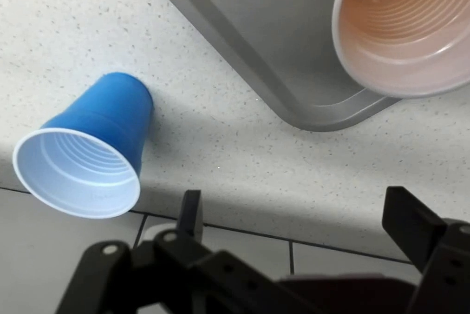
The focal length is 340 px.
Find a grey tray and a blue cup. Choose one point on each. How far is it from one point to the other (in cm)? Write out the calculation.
Grey tray: at (268, 35), depth ≈ 28.6 cm
Blue cup: at (78, 156), depth ≈ 30.6 cm
Gap in the image plane ≈ 19.7 cm
Depth gap = 30.6 - 28.6 = 2.0 cm
Distance = sqrt(gap in the image plane^2 + depth gap^2) = sqrt(19.7^2 + 2.0^2) = 19.8 cm
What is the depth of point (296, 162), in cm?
38.0
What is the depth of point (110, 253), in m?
0.10
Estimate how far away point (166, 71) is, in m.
0.32
